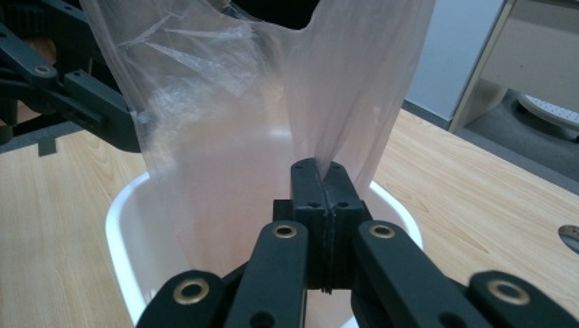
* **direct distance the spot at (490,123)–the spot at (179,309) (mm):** 1951
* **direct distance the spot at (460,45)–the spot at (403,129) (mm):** 1116
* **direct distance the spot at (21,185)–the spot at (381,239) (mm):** 461
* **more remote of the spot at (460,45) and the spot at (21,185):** spot at (460,45)
